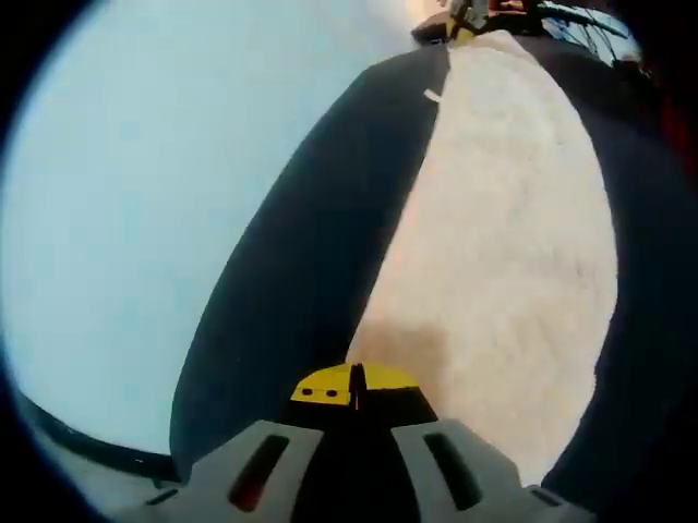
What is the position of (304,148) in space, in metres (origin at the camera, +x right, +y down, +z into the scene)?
(-0.096, -0.217, 0.401)

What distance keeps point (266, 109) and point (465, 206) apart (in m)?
0.419

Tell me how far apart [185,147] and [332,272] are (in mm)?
326

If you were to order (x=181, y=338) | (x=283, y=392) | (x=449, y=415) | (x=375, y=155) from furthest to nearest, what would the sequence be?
(x=181, y=338), (x=375, y=155), (x=283, y=392), (x=449, y=415)

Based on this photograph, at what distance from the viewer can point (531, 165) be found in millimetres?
138

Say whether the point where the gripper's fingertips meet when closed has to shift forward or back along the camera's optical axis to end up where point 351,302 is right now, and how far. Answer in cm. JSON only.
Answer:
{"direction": "forward", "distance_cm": 5.3}

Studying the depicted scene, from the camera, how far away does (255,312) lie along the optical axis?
24.4cm

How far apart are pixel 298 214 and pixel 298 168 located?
0.128 m

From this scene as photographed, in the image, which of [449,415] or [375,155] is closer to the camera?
[449,415]

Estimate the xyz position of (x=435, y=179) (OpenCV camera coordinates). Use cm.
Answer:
(7.2, -7.3, 18.7)

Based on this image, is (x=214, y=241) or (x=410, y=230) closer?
(x=410, y=230)

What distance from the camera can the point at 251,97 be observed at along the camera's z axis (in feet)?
1.084

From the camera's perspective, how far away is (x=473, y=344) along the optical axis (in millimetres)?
113

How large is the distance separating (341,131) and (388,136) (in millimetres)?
124

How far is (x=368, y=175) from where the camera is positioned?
24.3 centimetres

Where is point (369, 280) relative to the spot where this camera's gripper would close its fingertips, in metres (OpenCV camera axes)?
(0.014, -0.036, 0.053)

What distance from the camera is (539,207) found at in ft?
0.404

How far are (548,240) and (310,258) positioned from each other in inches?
8.22

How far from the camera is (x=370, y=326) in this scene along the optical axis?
158 millimetres

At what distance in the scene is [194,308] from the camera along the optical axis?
325 millimetres

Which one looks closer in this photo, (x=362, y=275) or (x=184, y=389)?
(x=362, y=275)

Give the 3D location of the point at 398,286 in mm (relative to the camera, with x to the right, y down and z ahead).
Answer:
(31, 17, 159)

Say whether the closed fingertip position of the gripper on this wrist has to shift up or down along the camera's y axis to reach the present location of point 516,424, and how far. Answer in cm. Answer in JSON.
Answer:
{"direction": "down", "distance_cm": 3.6}

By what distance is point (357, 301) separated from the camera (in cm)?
17.5

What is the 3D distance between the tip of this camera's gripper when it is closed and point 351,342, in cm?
3.7

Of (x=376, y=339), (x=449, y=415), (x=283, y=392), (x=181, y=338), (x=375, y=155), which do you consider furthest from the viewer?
(x=181, y=338)

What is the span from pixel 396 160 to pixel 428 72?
0.283m
